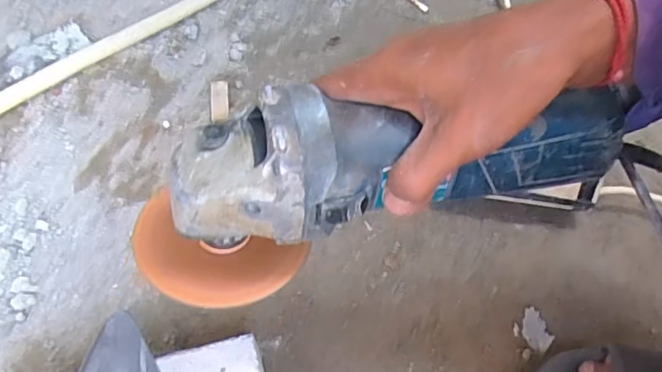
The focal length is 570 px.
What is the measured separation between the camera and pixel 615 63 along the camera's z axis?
284 millimetres

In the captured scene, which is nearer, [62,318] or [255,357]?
[255,357]

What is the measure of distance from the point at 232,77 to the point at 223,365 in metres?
0.357

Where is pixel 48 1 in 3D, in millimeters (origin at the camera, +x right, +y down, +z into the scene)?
(-326, -212, 653)

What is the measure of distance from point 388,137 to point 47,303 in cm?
35.6

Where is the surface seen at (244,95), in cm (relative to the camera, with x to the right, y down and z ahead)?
(-9.6, -10.1, 62.8)

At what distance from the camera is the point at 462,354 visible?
467 mm

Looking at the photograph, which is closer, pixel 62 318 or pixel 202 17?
pixel 62 318

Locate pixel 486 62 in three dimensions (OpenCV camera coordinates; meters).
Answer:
(0.072, -0.058, 0.264)

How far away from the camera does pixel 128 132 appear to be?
581 mm

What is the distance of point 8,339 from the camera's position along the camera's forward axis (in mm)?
467

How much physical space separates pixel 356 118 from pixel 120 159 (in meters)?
0.348

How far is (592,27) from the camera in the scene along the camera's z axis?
0.265m

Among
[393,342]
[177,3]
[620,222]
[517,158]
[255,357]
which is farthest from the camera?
[177,3]

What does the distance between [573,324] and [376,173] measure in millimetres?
295

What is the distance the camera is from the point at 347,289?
1.653ft

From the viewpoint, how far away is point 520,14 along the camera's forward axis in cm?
27.8

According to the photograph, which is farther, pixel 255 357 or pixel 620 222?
pixel 620 222

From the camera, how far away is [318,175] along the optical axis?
271mm

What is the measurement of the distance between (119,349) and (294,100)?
6.05 inches

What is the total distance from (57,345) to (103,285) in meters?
0.059

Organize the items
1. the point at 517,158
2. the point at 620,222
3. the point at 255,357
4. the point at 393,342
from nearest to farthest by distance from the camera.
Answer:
the point at 517,158 < the point at 255,357 < the point at 393,342 < the point at 620,222

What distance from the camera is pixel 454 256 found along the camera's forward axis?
1.767ft
